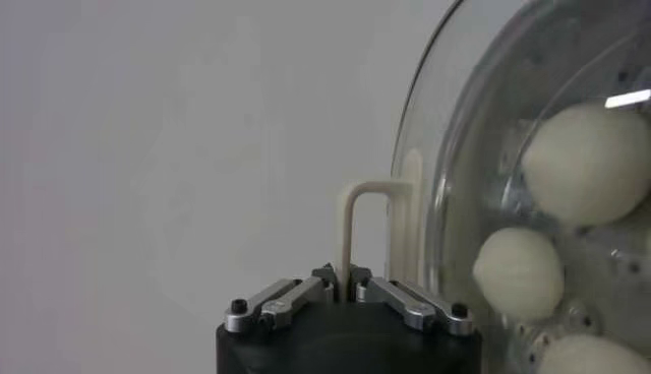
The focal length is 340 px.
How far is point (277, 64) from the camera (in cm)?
48.9
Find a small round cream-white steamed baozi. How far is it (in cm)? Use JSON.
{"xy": [589, 164], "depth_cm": 19.6}
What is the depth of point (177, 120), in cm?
48.8
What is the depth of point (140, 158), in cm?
49.0
